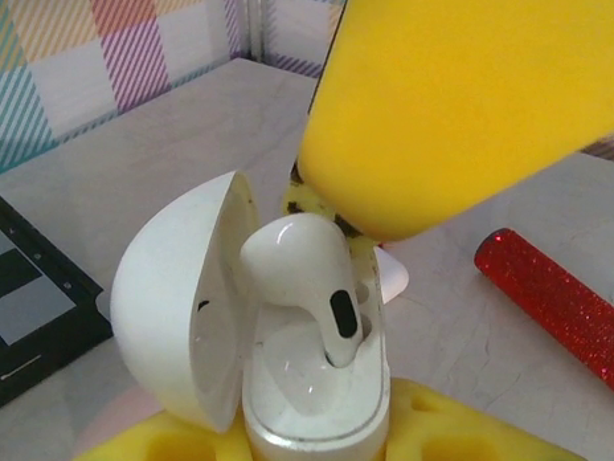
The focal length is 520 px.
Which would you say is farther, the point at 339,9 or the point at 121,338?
the point at 339,9

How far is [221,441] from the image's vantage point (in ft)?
0.221

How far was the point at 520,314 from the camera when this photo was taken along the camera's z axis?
0.365 m

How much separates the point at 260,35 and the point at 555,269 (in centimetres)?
57.4

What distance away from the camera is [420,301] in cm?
37.5

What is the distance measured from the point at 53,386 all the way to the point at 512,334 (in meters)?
0.297

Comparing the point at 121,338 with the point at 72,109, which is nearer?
the point at 121,338

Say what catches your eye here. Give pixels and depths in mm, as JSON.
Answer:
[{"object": "white charging case", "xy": [187, 307], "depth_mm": 60}, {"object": "white earbud", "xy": [299, 268], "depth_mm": 71}]

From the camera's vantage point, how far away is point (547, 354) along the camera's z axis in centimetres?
33.8

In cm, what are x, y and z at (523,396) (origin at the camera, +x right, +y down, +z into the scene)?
(13.2, 10.1, 31.4)

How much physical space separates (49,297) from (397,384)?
0.296 meters

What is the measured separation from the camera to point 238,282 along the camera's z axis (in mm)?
78

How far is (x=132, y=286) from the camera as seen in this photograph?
6.5cm

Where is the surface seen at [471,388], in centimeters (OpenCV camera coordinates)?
(10.1, 9.7, 31.8)

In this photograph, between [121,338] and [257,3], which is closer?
[121,338]

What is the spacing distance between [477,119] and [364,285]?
0.041 metres

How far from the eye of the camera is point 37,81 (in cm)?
52.8

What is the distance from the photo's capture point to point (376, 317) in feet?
0.253
